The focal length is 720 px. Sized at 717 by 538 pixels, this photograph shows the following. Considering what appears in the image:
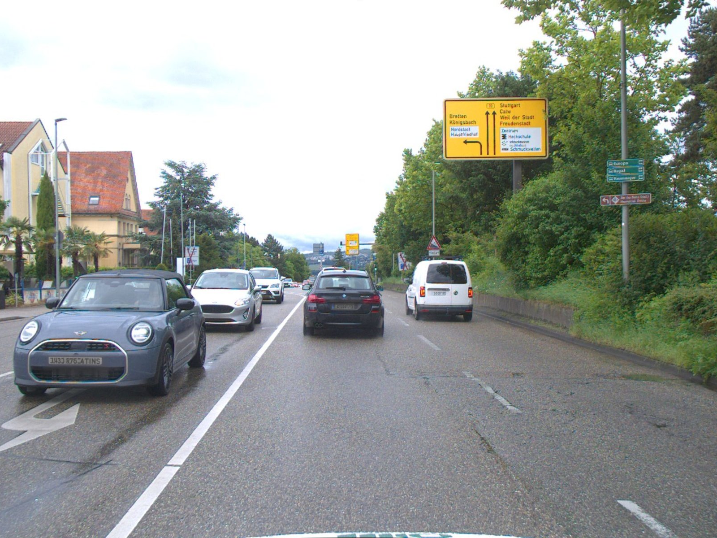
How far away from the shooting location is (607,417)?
7421 millimetres

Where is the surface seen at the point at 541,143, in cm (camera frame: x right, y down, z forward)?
(628, -412, 2483)

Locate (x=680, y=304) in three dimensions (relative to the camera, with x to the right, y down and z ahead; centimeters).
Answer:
(570, 59, 1281)

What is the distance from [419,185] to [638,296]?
34920mm

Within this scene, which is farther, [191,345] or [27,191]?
[27,191]

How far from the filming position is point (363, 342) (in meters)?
14.2

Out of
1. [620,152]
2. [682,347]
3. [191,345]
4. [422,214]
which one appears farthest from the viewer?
[422,214]

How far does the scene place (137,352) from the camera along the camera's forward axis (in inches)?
321

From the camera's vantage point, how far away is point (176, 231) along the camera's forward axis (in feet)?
256

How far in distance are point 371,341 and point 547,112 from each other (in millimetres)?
17070

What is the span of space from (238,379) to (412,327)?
870 centimetres

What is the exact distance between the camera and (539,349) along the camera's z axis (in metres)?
13.6

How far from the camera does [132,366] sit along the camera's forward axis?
815 centimetres

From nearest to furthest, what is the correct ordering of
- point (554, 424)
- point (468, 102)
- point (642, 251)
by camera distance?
point (554, 424) → point (642, 251) → point (468, 102)

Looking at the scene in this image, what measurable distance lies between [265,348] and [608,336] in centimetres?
677

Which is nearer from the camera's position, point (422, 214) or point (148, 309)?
point (148, 309)

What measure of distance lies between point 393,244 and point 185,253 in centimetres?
1940

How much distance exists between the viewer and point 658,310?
43.6ft

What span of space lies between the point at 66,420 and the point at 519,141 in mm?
20460

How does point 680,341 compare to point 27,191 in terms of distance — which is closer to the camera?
point 680,341

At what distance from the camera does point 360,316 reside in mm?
15253

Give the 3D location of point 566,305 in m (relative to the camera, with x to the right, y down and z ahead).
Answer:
(5.28, 0.87, 18.38)

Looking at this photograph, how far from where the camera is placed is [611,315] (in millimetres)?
14960
